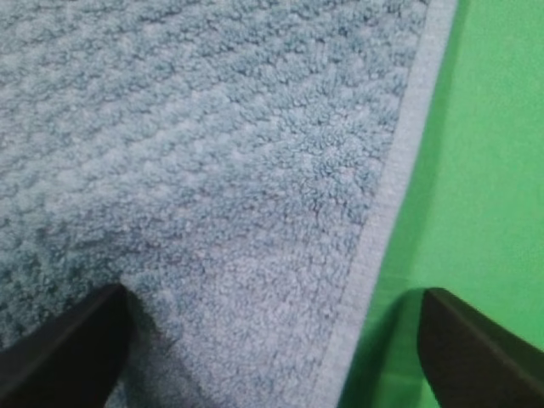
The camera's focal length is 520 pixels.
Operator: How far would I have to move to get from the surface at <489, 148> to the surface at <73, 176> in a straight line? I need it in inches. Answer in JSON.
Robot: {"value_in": 3.7}
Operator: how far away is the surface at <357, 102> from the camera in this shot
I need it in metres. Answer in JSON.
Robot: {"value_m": 0.113}
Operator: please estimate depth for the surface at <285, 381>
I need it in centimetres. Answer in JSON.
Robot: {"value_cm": 11.5}
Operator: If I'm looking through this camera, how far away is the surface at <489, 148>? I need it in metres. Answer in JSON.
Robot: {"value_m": 0.119}
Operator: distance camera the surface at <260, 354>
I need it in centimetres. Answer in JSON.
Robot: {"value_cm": 11.5}
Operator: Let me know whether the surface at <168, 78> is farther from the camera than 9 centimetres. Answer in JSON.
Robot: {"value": true}
